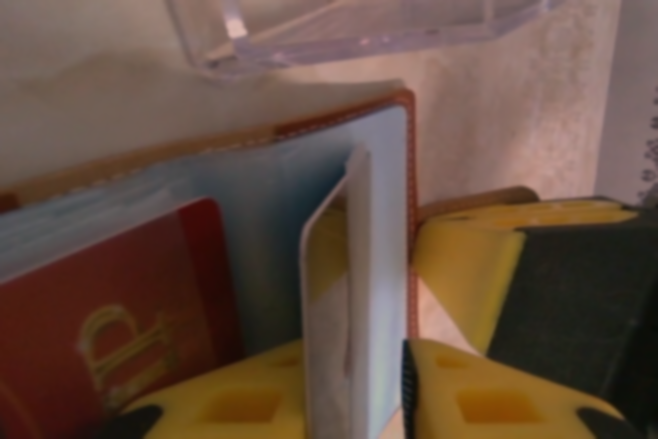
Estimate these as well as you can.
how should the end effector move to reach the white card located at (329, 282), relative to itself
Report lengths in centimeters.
left by 0.7 cm / up by 2.2 cm / back by 0.3 cm
